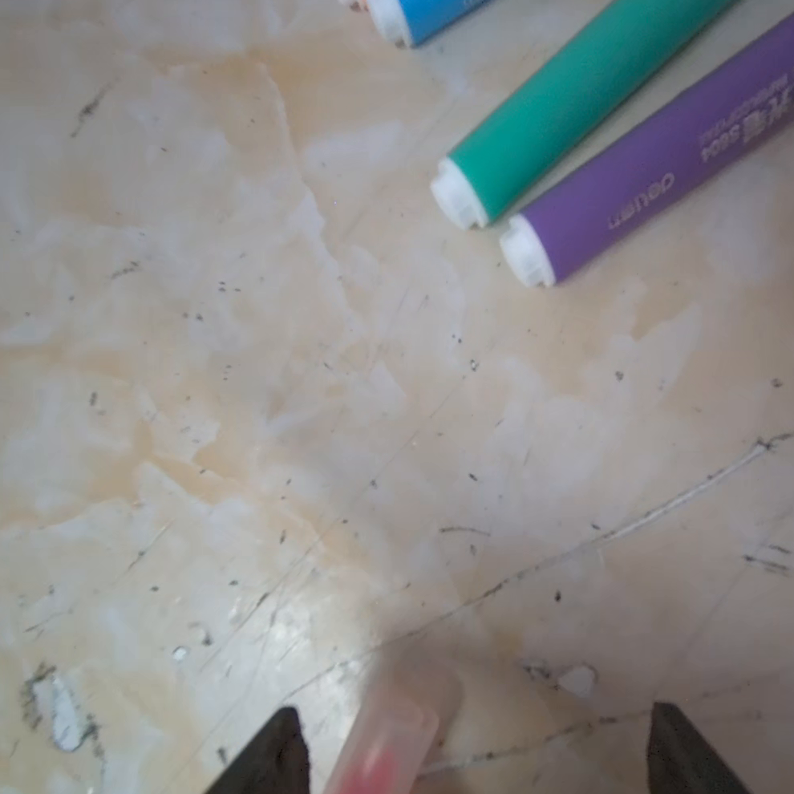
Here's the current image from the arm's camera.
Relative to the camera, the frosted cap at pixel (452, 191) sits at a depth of 11.2 cm.
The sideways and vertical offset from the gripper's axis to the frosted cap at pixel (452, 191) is 0.6 cm left and 8.1 cm up.
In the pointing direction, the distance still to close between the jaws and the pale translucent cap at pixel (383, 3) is 8.8 cm.
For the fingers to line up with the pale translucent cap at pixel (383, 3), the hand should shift 2.3 cm left.
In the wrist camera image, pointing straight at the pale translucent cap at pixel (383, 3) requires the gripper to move up.
